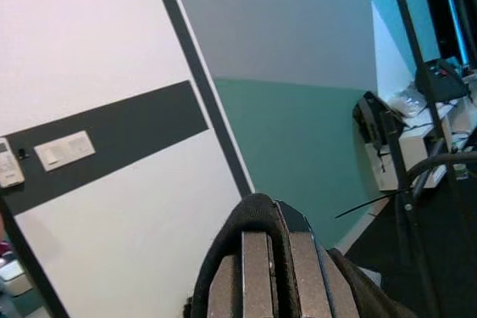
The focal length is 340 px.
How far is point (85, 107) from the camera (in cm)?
110.1
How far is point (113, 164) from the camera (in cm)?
114.5
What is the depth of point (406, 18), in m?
0.852
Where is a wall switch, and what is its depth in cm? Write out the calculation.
Pixel: (63, 150)
Edge pixels: (40, 159), (90, 140)
Span in the image = √((90 - 40)² + (159 - 140)²) = 53 px
Physical span ≈ 15.5 cm
Depth = focal length × physical span / span in the image = 340 × 15.5 / 53 = 99.4 cm
